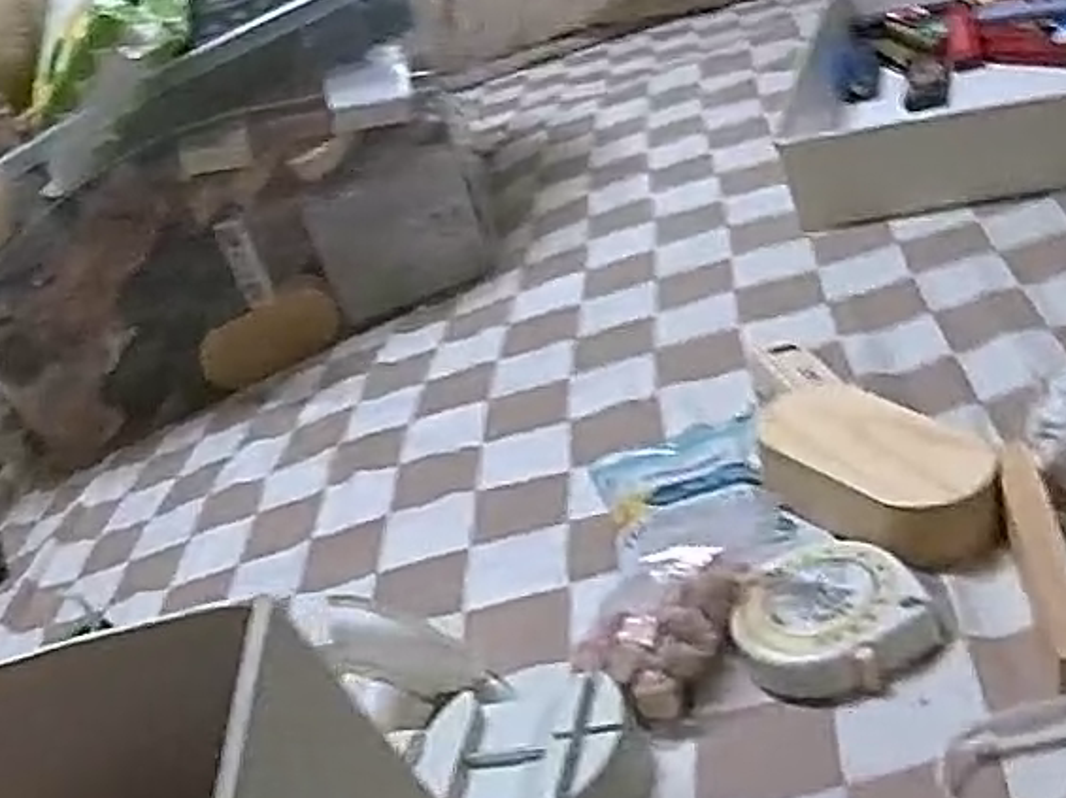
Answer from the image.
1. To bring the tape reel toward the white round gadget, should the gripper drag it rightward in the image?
no
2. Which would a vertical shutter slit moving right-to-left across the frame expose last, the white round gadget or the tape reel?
the white round gadget
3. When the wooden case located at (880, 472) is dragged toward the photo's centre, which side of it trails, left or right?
right
